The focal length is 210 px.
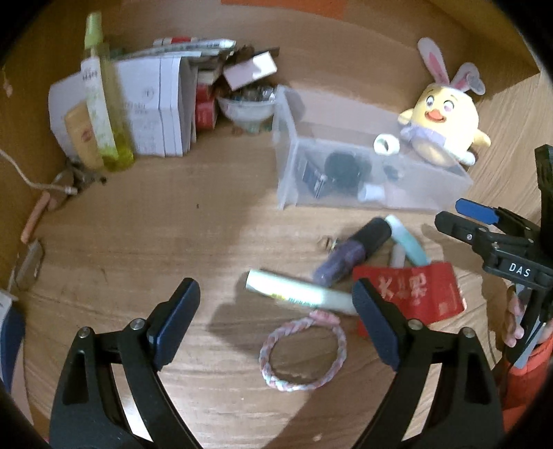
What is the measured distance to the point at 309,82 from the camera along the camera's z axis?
0.33 metres

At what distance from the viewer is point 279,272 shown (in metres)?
0.17

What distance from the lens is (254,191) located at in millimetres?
224

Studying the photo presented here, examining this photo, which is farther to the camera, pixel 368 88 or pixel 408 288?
pixel 368 88

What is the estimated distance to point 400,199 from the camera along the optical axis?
8.54 inches

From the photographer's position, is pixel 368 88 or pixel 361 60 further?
pixel 368 88

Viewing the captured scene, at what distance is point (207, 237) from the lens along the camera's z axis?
0.591 feet

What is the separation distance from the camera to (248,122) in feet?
0.96

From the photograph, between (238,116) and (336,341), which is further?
(238,116)

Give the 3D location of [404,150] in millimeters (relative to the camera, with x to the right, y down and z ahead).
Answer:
(243, -138, 331)

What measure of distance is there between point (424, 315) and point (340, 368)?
0.08m

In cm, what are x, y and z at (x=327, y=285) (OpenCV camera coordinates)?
(3.9, 4.7, 15.3)

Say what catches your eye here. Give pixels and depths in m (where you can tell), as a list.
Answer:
- yellow-green spray bottle (100, 96)
- pale green tube (297, 294): 0.145 m
- red packet (408, 290): 0.146 m
- purple bottle (353, 251): 0.162 m
- braided ring (301, 352)
- full bowl (245, 106): 0.261 m

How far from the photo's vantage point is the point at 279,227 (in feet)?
0.65

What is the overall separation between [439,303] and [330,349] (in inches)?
4.18

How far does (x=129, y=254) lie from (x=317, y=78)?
39.9 centimetres

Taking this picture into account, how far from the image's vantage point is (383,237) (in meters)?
0.17

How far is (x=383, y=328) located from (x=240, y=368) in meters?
0.10
